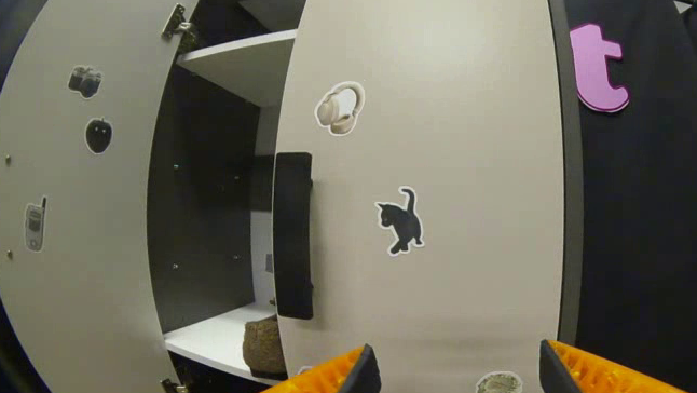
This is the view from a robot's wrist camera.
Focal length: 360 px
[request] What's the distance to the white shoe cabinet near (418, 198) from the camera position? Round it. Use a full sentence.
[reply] The distance between the lens and the white shoe cabinet near (418, 198) is 27 cm.
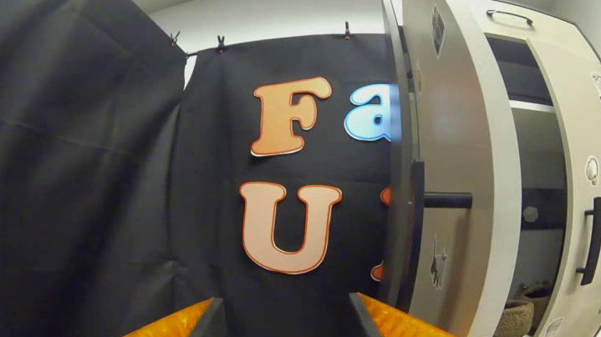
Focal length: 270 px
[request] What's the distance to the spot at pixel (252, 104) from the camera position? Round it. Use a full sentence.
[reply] The distance between the lens and the spot at pixel (252, 104) is 97 cm.
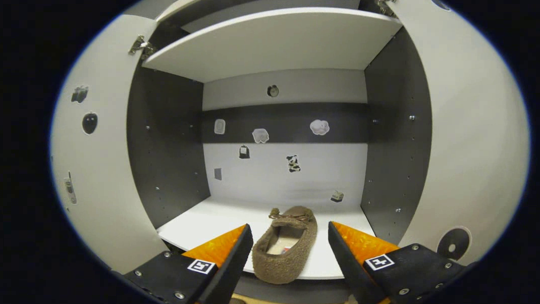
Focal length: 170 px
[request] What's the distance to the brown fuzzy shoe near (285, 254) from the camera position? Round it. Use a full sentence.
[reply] The distance between the lens and the brown fuzzy shoe near (285, 254) is 17 cm.
